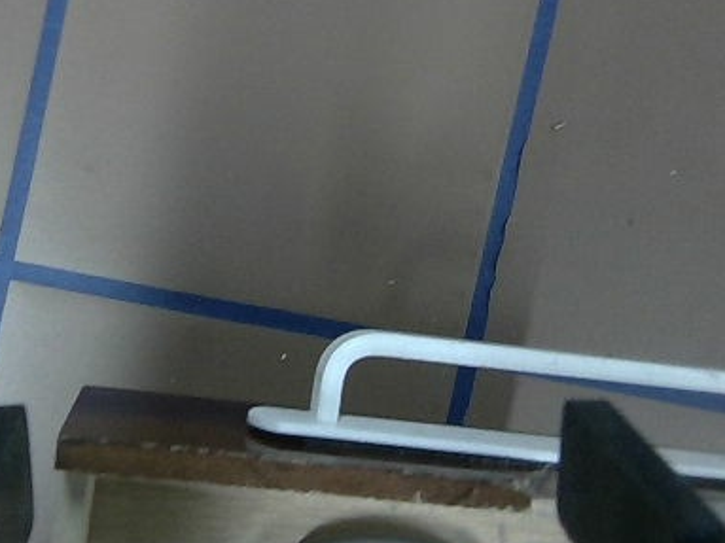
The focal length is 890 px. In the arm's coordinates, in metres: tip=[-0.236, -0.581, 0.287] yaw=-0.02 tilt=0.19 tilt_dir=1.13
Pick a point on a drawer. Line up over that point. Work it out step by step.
Drawer: at (180, 430)
Spot straight below the gripper: (224, 257)
Gap right in the picture ≈ -0.021 m
Gap up in the picture ≈ -0.034 m
Picture right, in the arm's axes = (cos(yaw), sin(yaw)) = (cos(-0.02), sin(-0.02)) = (1.000, -0.020)
Picture up, in the arm's axes = (-sin(yaw), cos(yaw)) = (0.020, 1.000)
Move = gap right * picture right + gap up * picture up = -0.021 * (1.000, -0.020) + (-0.034) * (0.020, 1.000) = (-0.022, -0.034) m
Target = tip + move = (-0.236, -0.581) + (-0.022, -0.034) = (-0.258, -0.615) m
Distance to move = sqrt((-0.022)^2 + (-0.034)^2) = 0.040 m
Already lined up (within 0.02 m)? 0.040 >= 0.02, so no
